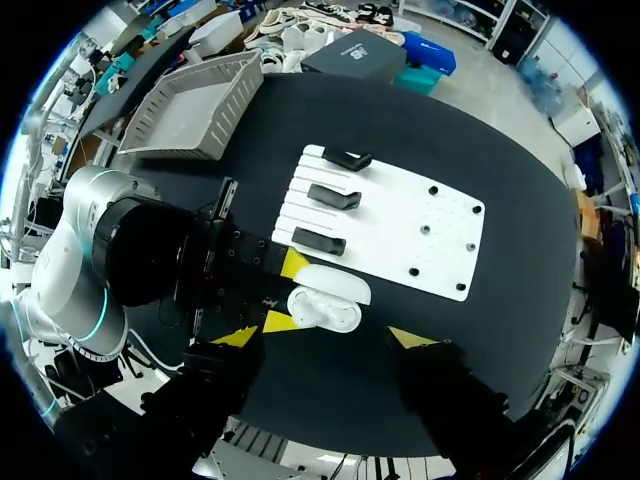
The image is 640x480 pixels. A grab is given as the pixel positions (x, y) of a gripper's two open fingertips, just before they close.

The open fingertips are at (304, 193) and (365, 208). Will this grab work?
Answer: Yes

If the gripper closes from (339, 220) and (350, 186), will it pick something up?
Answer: Yes

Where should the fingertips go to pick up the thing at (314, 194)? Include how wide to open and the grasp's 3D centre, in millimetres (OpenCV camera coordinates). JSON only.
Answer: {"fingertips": [[330, 216], [338, 187]], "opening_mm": 42, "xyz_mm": [13, -67, 277]}

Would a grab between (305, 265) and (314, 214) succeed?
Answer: Yes

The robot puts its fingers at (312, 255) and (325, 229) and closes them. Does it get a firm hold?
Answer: Yes

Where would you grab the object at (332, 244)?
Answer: [[315, 258], [324, 227]]

